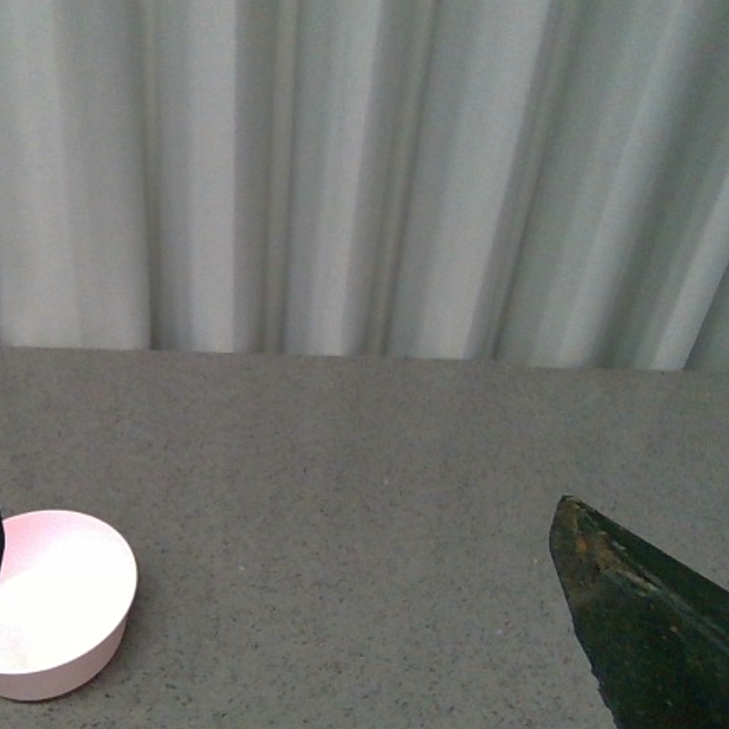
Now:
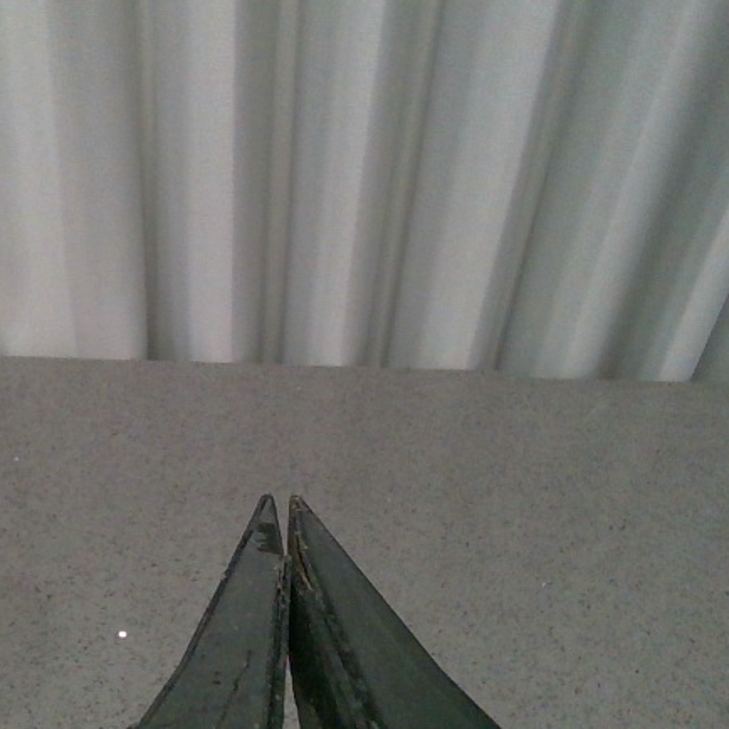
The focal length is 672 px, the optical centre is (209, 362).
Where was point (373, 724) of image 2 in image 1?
on the gripper
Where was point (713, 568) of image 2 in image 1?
[700, 546]
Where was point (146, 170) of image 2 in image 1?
[150, 163]
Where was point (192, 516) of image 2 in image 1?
[194, 498]
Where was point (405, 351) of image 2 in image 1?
[403, 342]
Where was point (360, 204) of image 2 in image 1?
[358, 196]
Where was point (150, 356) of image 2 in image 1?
[153, 346]
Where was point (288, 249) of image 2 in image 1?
[288, 241]
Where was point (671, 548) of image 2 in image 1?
[660, 528]
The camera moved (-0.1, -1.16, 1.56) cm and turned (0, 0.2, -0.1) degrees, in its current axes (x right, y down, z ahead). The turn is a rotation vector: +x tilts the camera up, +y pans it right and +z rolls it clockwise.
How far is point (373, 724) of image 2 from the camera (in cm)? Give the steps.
Match in image 1: it moves with the camera, so can't triangulate
Estimated depth ≈ 6.1 cm
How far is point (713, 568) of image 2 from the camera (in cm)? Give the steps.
Match in image 1: (700, 546)
Lens distortion: small
With the camera's turn undone = (700, 546) rotated by (0, -0.2, 0.1) degrees = (696, 546)
Shift in y = 546 − 568 = -22 px
Pixels from centre = 546 − 362 = 184 px
Depth = (focal length × move down − pixels from centre × move ahead) / shift = (672 × (-1.16) − 184 × 1.56) / (-22) = (-779.52 − 287.04) / (-22) = -1066.56 / (-22) = 48.5 cm
